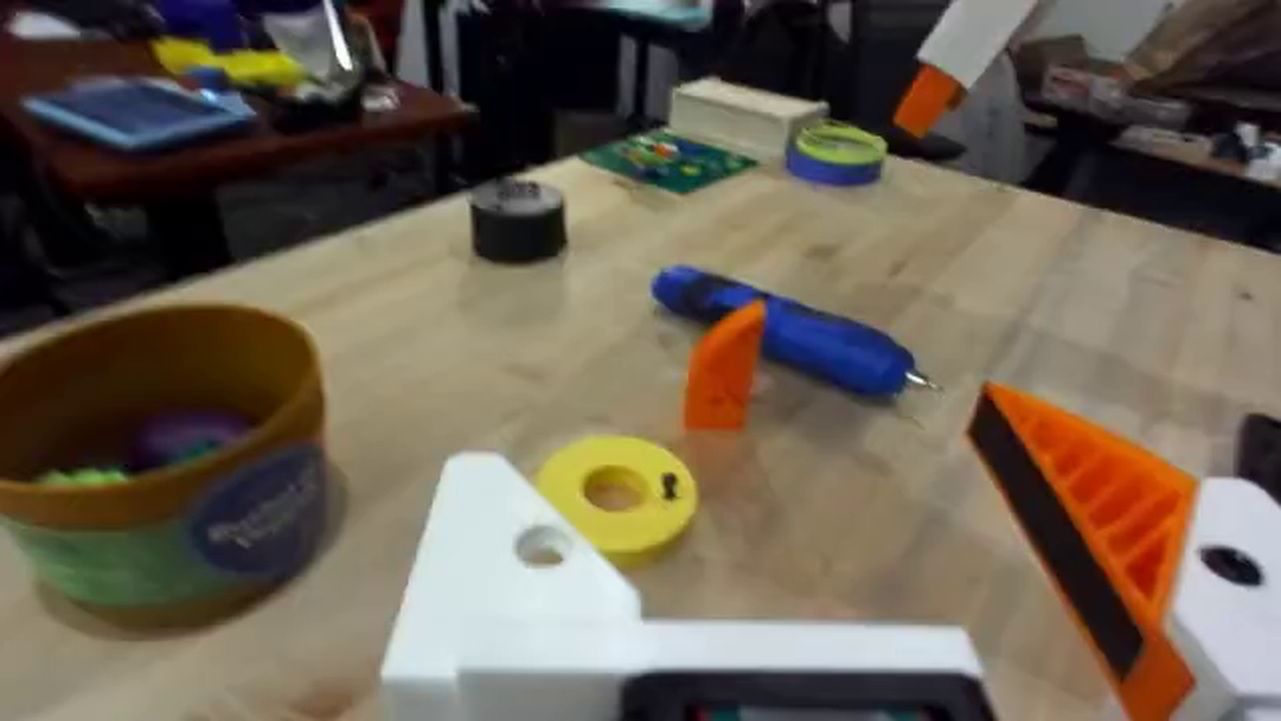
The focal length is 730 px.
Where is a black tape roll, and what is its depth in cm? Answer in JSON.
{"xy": [517, 207], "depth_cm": 63.6}
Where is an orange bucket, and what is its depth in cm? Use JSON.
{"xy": [163, 547], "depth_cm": 28.7}
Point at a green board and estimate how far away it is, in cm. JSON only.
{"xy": [665, 161], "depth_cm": 88.4}
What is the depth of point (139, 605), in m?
0.305
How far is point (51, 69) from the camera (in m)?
1.423
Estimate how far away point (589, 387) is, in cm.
49.7
